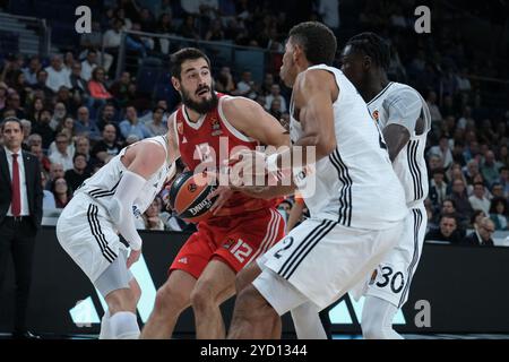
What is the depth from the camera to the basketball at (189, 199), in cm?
513.3
